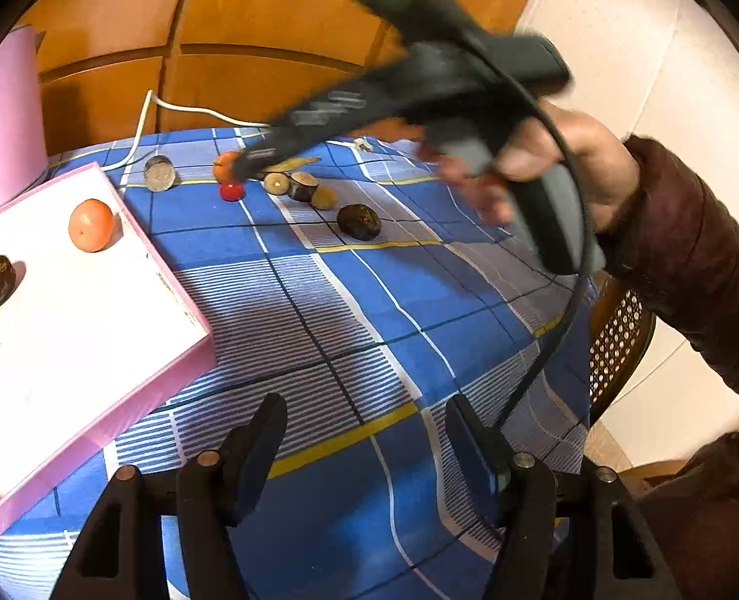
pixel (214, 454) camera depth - 7 centimetres
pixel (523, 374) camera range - 24 centimetres
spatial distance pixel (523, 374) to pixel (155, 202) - 38 centimetres
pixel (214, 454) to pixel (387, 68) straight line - 13 centimetres
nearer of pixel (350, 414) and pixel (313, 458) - pixel (313, 458)
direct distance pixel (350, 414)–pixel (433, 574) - 11 centimetres
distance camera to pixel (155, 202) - 24 centimetres
